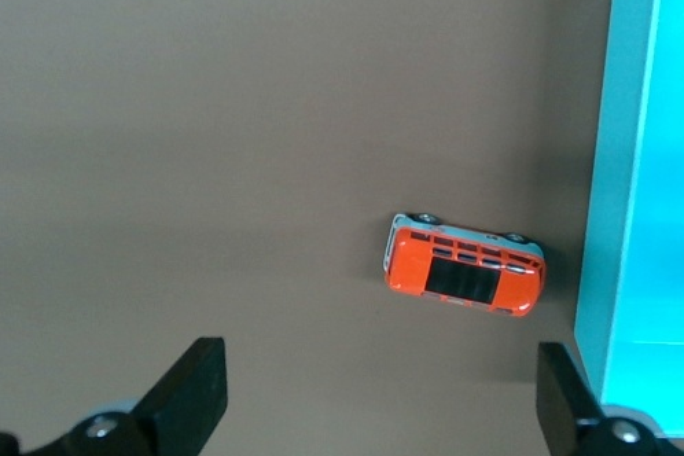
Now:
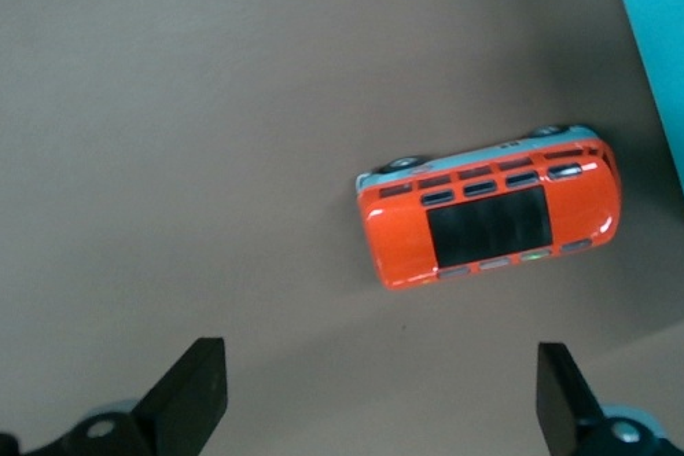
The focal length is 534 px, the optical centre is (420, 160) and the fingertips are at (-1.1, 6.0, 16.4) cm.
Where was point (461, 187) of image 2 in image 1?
[457, 252]
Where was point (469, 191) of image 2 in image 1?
[460, 256]
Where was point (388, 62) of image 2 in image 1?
[444, 157]
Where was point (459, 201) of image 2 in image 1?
[453, 259]
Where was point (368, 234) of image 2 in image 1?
[393, 253]
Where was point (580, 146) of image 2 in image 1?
[530, 257]
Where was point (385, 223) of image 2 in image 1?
[406, 252]
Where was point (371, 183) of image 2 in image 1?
[406, 224]
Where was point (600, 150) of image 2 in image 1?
[540, 265]
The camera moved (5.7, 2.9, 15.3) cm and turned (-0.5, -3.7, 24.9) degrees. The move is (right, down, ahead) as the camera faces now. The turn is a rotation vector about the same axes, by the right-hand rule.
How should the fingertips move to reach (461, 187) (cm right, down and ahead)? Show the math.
Match in image 1: (457, 252)
Lens distortion: small
Without the rotation = (457, 252) rotated by (0.5, 3.7, -24.9) degrees = (525, 216)
Shift in x = 525 - 461 = 64 px
Pixels from centre = 525 - 420 = 105 px
Depth = (focal length · move right - pixels from centre · move ahead) / shift = (534 · 5.7 - 105 · 15.3) / 64 = (3043.8 - 1606.5) / 64 = 1437.3 / 64 = 22.5 cm
Right of the camera = (x - centre x) · depth / focal length = (461 - 420) · 22.5 / 534 = 1.7 cm
Down from the camera = (y - centre y) · depth / focal length = (187 - 160) · 22.5 / 534 = 1.1 cm
Offset = (right, down, depth) - fingertips = (1.7, 1.1, 22.5) - (-1.1, 6.0, 16.4) = (2.8, -4.9, 6.1) cm
Between the fingers? no
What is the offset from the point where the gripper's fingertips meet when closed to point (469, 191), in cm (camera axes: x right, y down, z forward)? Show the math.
Match in image 1: (460, 256)
Lens distortion: small
Without the rotation = (460, 256) rotated by (0.5, 3.7, -24.9) degrees = (530, 219)
Shift in x = 530 - 469 = 61 px
Pixels from centre = 530 - 420 = 110 px
Depth = (focal length · move right - pixels from centre · move ahead) / shift = (534 · 5.7 - 110 · 15.3) / 61 = (3043.8 - 1683) / 61 = 1360.8 / 61 = 22.3 cm
Right of the camera = (x - centre x) · depth / focal length = (469 - 420) · 22.3 / 534 = 2.0 cm
Down from the camera = (y - centre y) · depth / focal length = (191 - 160) · 22.3 / 534 = 1.3 cm
Offset = (right, down, depth) - fingertips = (2.0, 1.3, 22.3) - (-1.1, 6.0, 16.4) = (3.1, -4.7, 5.9) cm
Between the fingers? no
